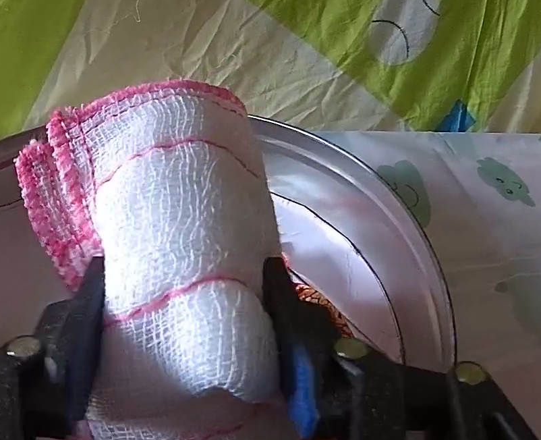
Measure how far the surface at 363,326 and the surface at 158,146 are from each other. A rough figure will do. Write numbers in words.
Five inches.
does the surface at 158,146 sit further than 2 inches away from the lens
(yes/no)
Yes.
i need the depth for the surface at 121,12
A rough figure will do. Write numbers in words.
Ten inches.
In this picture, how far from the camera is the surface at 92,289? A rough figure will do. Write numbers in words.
Four inches.
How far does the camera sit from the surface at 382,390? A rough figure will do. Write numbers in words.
Three inches.
